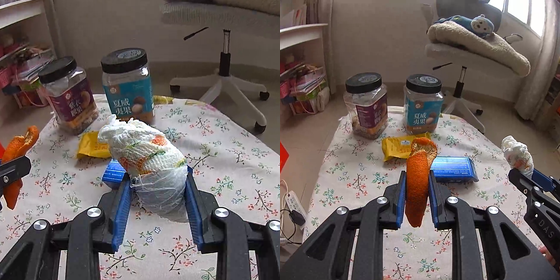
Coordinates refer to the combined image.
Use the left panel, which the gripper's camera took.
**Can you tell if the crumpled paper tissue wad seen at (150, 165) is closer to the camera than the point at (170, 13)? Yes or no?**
Yes.

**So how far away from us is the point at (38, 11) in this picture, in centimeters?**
Approx. 85.0 cm.

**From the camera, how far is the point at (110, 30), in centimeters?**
Approx. 106.6 cm.

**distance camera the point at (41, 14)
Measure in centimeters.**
Approx. 90.7 cm.

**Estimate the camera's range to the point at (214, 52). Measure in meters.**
Approx. 1.043 m.

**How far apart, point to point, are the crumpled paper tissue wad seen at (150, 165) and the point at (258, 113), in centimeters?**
Approx. 73.6 cm.

